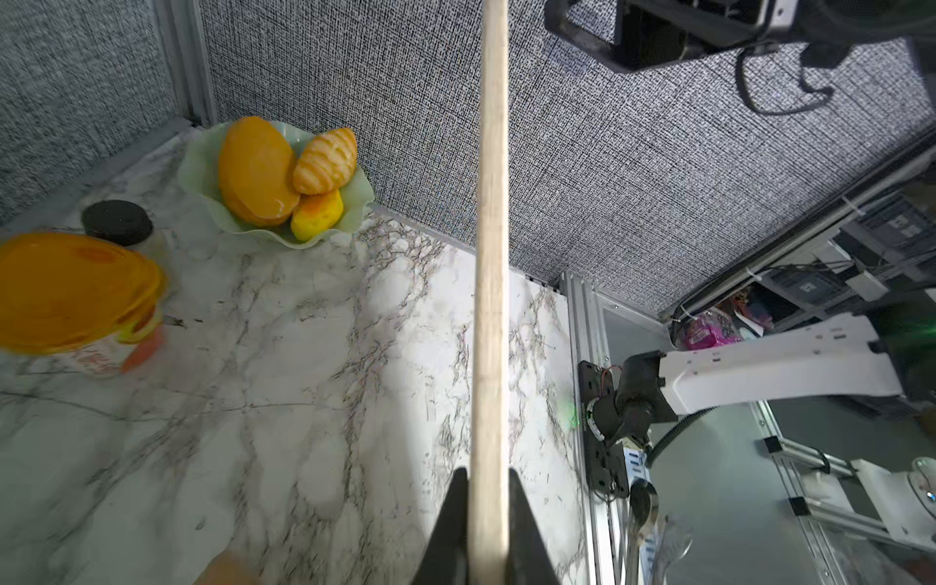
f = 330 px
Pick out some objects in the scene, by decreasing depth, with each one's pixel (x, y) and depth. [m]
- metal spoon: [677, 537]; 0.478 m
- metal spoon: [643, 498]; 0.458 m
- striped bread roll: [328, 162]; 0.439 m
- orange mango: [256, 162]; 0.412 m
- light green bowl: [197, 173]; 0.397 m

